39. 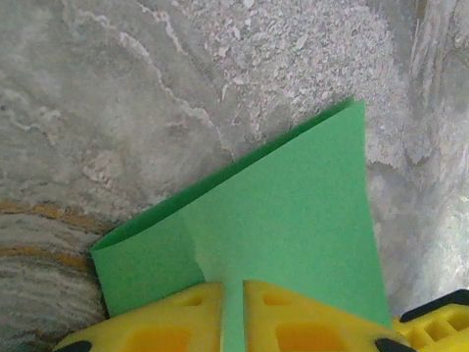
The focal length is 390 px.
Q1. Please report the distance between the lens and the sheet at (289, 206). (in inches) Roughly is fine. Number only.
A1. 4

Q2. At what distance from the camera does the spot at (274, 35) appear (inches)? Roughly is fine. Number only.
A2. 4

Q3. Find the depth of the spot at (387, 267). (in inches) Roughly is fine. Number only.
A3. 8

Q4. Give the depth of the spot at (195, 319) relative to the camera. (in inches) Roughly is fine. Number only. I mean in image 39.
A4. 3

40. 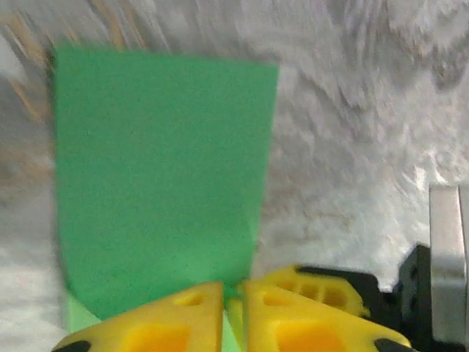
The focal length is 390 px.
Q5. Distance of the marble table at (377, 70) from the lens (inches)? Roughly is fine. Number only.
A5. 10

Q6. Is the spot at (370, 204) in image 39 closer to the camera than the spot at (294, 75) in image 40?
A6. yes

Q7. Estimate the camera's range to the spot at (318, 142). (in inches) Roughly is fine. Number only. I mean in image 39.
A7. 5

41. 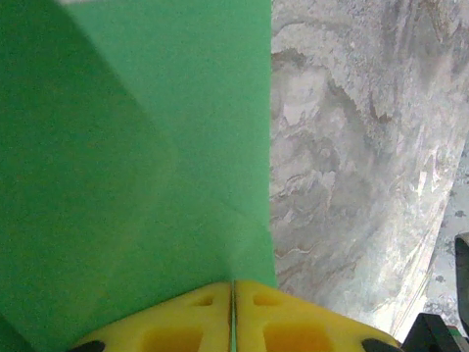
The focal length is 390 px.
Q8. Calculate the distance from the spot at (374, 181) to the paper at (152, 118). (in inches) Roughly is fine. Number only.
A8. 6

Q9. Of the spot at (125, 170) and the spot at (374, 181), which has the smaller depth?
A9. spot at (125, 170)

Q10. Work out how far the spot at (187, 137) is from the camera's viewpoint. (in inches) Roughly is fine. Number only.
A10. 3

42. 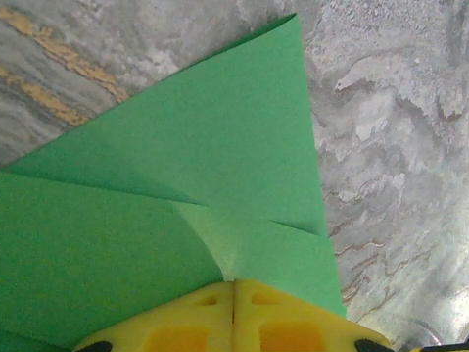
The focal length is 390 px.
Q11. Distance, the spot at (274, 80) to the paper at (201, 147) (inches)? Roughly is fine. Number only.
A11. 1

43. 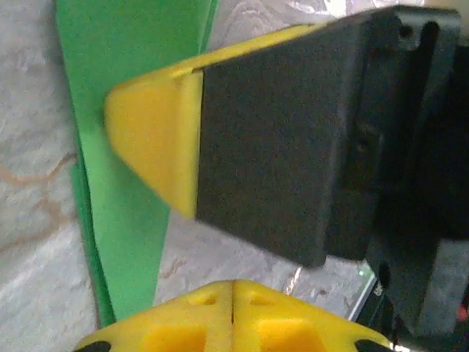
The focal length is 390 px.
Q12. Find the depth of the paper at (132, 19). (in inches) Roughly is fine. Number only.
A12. 5

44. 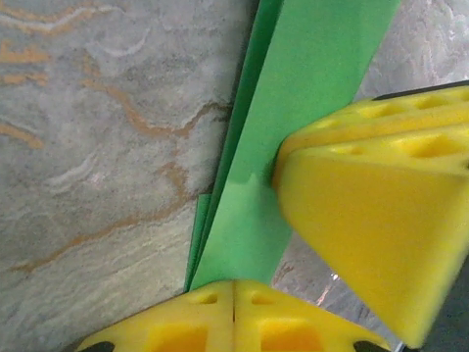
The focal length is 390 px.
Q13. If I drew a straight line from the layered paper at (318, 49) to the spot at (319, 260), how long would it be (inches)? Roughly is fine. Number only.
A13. 3

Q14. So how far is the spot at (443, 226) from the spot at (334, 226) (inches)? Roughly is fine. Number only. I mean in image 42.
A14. 5

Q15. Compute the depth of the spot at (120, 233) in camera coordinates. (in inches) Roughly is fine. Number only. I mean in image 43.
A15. 5

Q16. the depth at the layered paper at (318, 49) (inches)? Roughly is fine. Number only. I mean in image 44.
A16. 4

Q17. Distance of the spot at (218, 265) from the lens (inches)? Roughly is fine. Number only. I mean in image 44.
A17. 3

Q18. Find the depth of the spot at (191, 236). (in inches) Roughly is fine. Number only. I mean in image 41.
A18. 3

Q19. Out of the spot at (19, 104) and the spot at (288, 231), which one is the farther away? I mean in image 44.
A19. spot at (288, 231)

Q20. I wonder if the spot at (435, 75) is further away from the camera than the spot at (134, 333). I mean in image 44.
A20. yes

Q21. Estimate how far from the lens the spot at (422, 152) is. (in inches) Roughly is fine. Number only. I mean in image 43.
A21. 3

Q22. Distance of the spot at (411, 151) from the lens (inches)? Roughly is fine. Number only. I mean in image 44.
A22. 3

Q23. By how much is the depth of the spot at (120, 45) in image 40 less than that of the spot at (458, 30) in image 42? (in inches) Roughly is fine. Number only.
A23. 1

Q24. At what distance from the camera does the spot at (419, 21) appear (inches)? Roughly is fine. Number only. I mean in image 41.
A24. 7

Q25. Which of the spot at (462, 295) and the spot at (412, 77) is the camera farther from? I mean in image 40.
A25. spot at (412, 77)

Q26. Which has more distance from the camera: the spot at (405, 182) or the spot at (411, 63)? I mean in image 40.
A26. spot at (405, 182)

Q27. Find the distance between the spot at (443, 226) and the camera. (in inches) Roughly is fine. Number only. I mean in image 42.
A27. 9

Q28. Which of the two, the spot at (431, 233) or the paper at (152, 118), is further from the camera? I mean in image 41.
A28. spot at (431, 233)

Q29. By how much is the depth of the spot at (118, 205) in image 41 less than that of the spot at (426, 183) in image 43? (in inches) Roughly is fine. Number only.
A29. 1

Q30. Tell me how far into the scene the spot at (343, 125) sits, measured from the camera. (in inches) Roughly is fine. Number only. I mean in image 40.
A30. 10

